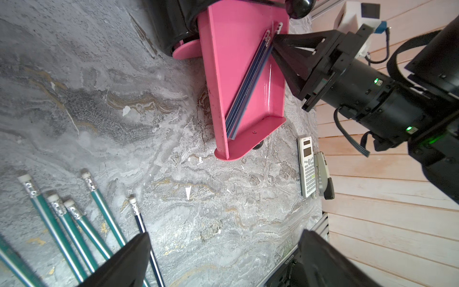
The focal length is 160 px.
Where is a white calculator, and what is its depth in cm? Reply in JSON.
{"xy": [305, 141], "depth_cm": 49.0}
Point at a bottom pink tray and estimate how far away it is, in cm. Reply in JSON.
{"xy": [233, 24], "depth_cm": 20.6}
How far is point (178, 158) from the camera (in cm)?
23.1
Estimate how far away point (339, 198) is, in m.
0.606
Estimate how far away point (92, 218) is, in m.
0.167
